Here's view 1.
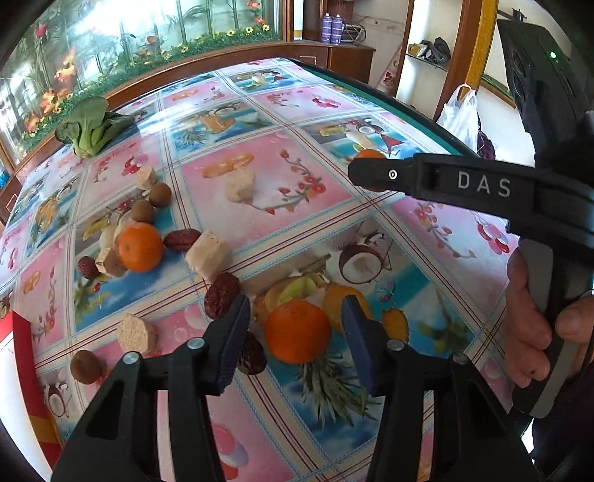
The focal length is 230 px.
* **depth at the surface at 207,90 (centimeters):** 34.7
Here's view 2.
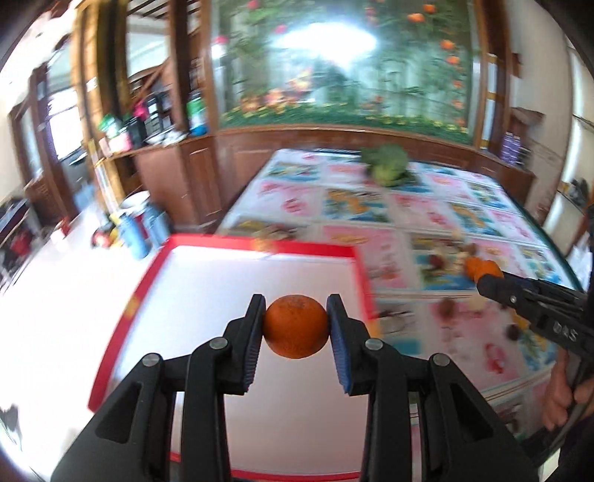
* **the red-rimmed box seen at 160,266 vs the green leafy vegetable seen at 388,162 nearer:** red-rimmed box
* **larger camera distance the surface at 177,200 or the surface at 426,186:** surface at 177,200
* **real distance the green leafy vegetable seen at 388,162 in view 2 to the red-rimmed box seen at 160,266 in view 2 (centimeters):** 48.4
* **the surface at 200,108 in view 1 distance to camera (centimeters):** 30.0
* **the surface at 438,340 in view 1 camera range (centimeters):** 11.7
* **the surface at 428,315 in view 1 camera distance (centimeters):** 12.8
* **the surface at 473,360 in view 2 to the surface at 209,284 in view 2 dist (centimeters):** 32.3
